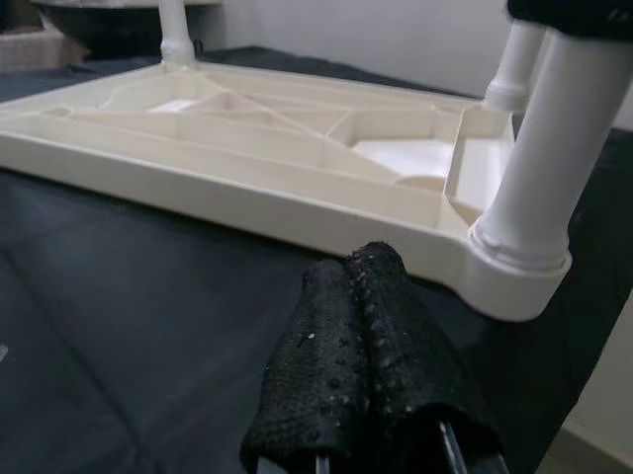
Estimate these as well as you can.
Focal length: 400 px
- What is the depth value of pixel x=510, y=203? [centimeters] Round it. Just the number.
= 21
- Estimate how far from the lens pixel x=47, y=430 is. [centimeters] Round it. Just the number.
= 17
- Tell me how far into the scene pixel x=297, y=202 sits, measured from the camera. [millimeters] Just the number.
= 256
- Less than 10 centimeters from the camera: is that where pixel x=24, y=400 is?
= No.
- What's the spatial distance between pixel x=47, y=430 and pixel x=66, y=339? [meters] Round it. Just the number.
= 0.05
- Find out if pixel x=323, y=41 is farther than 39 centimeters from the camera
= Yes.
